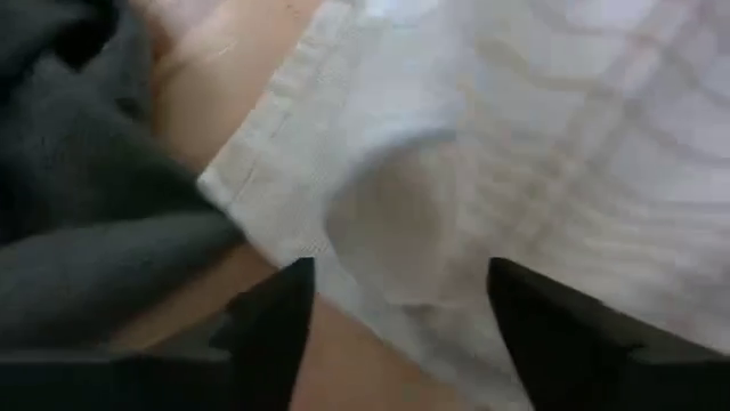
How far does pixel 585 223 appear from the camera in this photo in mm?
132

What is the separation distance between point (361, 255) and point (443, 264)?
0.100 ft

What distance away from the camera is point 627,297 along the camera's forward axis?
0.124m

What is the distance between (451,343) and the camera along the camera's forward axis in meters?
0.130

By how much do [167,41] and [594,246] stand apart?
192 mm

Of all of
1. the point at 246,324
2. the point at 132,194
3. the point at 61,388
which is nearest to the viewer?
the point at 61,388

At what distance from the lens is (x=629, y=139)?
0.437ft

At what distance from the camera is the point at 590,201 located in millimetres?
132

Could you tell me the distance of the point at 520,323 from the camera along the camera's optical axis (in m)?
0.089

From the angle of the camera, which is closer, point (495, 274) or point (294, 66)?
point (495, 274)

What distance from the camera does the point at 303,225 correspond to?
143mm

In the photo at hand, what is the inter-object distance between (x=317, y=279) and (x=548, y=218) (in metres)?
0.087

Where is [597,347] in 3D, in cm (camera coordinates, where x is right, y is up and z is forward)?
(4.0, -2.4, 6.4)

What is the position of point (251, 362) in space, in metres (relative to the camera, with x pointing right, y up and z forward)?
(-0.021, -0.027, 0.065)

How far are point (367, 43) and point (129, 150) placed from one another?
102mm

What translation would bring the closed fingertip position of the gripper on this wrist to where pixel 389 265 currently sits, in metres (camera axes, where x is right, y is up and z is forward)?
(-0.002, -0.002, 0.028)

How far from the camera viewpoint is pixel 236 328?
0.211 feet

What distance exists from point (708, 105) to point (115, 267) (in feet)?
0.760

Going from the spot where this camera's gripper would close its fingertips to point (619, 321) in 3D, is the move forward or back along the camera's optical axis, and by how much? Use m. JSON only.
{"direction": "back", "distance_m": 0.042}

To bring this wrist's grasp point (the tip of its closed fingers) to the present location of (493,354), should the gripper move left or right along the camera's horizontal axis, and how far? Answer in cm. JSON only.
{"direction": "right", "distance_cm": 3.3}

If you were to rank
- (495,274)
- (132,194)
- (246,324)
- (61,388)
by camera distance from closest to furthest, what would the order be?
(61,388) < (246,324) < (495,274) < (132,194)

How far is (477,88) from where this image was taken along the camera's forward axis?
0.465 feet

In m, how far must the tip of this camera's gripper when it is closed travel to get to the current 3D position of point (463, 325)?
0.037

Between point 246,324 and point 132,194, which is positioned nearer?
point 246,324

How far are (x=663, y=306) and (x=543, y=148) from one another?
0.066 meters

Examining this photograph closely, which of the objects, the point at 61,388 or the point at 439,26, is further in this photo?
the point at 439,26

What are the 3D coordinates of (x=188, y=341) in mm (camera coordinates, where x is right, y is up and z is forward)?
(-29, -22, 60)
